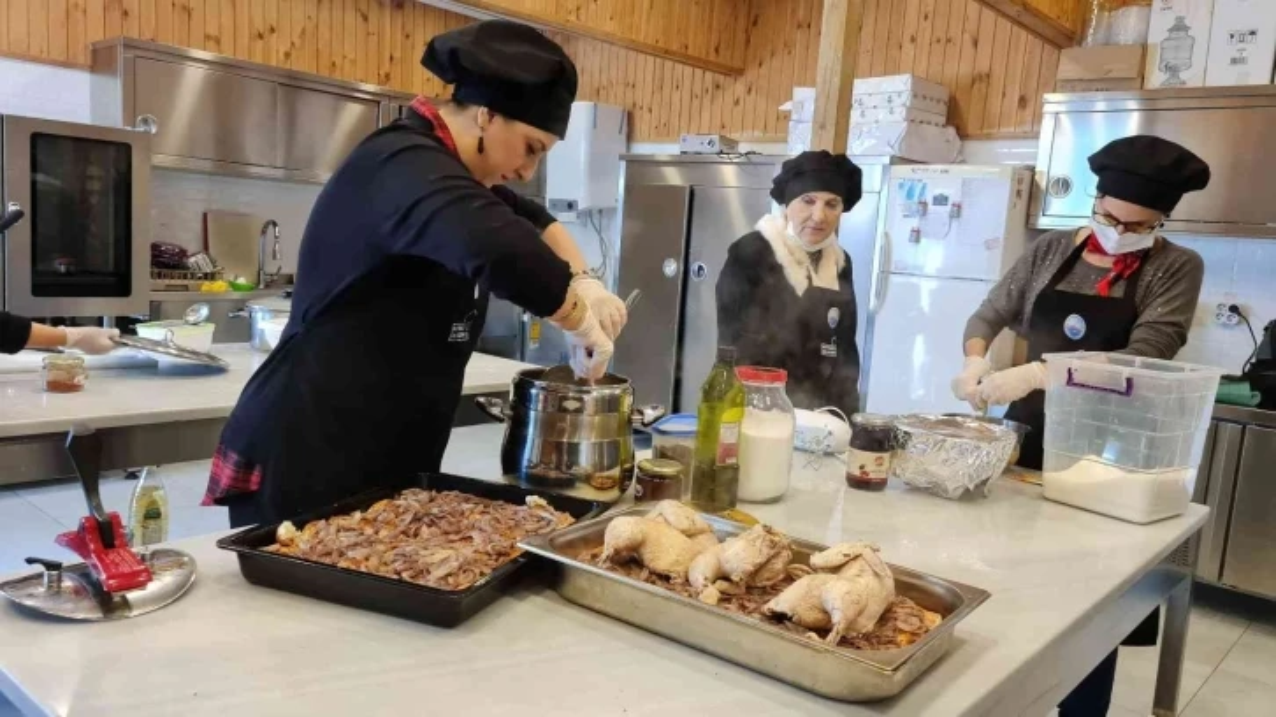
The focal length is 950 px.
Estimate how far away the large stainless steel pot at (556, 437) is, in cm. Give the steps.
Edges: (477, 407), (659, 408)
Physical size ~ 29.3 cm
Size in the image = sqrt((659 - 477)**2 + (408 - 407)**2) = 182 px
Distance from the camera = focal length * physical size / size in the image = 950 * 29.3 / 182 = 152.9 cm
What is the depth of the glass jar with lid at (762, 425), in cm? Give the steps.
Edges: (765, 367), (766, 503)
Physical size ~ 24.0 cm
Size in the image = sqrt((766 - 765)**2 + (503 - 367)**2) = 136 px
Distance from the camera = focal length * physical size / size in the image = 950 * 24.0 / 136 = 167.6 cm
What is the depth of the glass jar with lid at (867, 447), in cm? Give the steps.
Edges: (874, 413), (865, 490)
Physical size ~ 14.8 cm
Size in the image = sqrt((874 - 865)**2 + (490 - 413)**2) = 78 px
Distance from the camera = focal length * physical size / size in the image = 950 * 14.8 / 78 = 180.3 cm
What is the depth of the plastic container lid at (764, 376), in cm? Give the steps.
Edges: (736, 374), (787, 376)
Physical size ~ 8.9 cm
Size in the image = sqrt((787 - 736)**2 + (376 - 374)**2) = 51 px
Distance from the camera = focal length * physical size / size in the image = 950 * 8.9 / 51 = 165.8 cm
